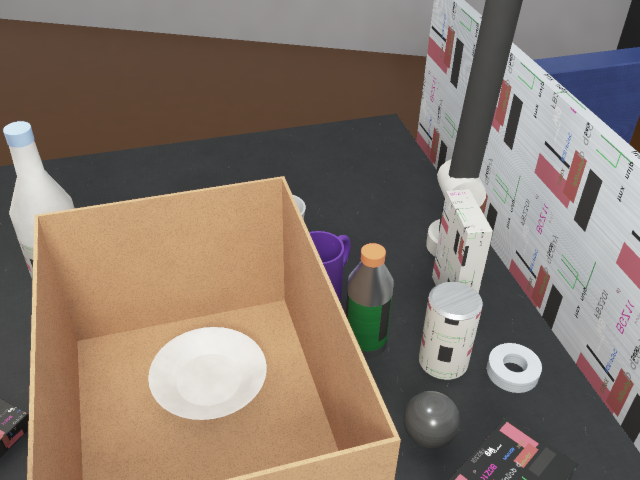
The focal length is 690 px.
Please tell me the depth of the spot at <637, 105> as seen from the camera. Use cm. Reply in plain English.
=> 217.7 centimetres, roughly.
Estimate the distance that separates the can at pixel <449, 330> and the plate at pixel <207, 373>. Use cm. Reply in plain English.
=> That's roughly 31.6 centimetres.
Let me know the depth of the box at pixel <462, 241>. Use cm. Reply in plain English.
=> Roughly 90.8 centimetres from the viewpoint.
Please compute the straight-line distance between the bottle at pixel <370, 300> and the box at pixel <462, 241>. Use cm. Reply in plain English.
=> About 15.1 centimetres.
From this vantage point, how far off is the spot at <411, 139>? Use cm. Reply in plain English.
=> About 136.0 centimetres from the camera.
